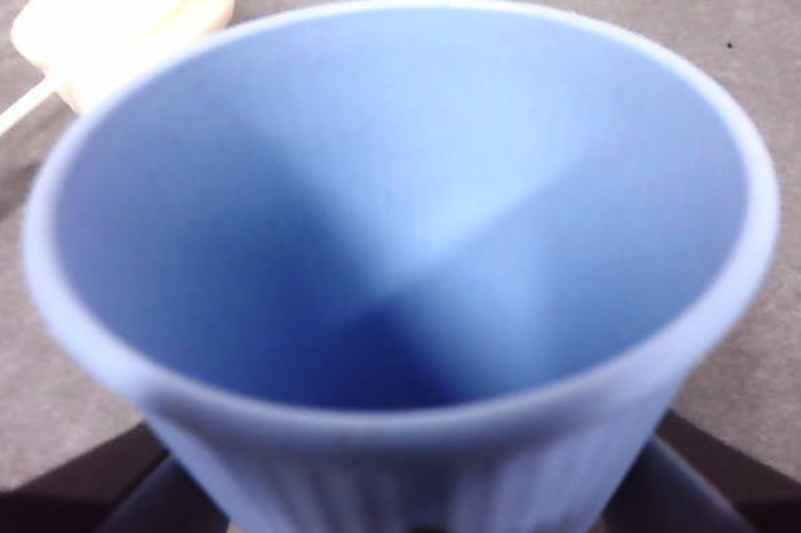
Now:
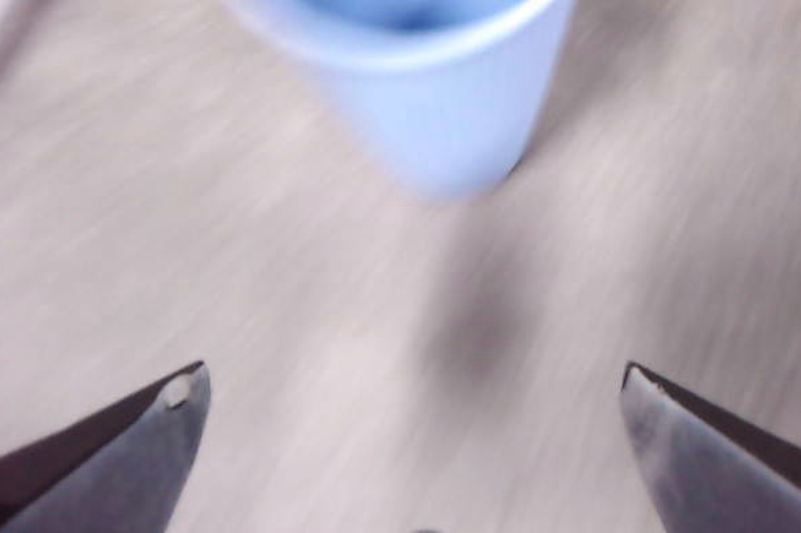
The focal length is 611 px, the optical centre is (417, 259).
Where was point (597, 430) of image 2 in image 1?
out of view
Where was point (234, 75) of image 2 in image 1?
[87, 402]
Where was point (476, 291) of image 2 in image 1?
out of view
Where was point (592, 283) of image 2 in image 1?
out of view
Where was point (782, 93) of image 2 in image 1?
out of view
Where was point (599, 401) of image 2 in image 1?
out of view
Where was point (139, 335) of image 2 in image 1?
out of view
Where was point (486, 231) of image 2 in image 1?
out of view
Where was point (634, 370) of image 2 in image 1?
out of view
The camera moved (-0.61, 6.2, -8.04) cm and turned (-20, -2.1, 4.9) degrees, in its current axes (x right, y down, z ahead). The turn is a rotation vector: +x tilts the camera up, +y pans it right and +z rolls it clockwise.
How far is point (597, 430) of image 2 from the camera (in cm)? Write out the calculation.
In image 1: out of view, so can't triangulate
Estimated depth ≈ 20.1 cm
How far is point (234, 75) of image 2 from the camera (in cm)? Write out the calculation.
In image 1: (87, 402)
Lens distortion: small
With the camera's turn undone = (87, 402) rotated by (20, 2.1, -4.9) degrees = (127, 211)
Disparity in y = 211 − 75 = 136 px
Pixels from centre = 211 − 259 = -48 px
Depth = (focal length × move down − pixels from centre × move ahead) ÷ disparity = (611 × 6.2 − (-48) × (-8.04)) ÷ 136 = (3788.2 − 385.92) ÷ 136 = 3402.28 ÷ 136 = 25.0 cm
